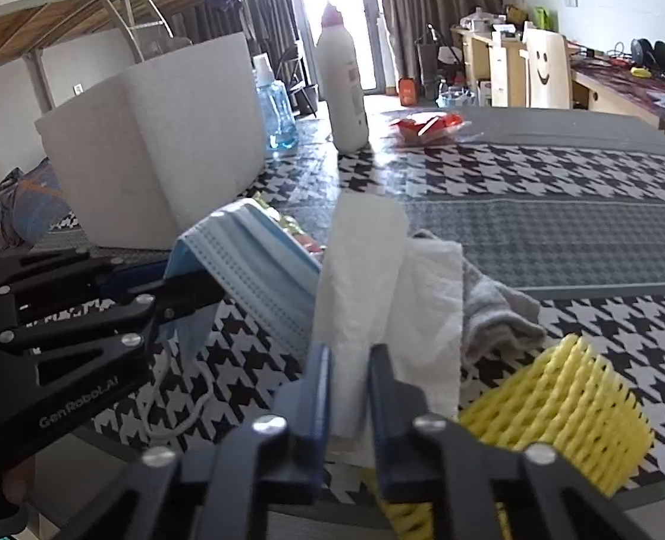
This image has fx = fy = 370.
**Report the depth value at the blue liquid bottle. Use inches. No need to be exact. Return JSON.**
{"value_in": 17}

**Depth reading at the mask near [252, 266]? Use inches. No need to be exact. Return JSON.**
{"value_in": 6}

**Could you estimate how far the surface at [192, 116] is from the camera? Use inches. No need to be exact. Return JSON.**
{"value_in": 11}

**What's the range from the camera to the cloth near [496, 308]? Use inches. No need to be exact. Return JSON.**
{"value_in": 6}

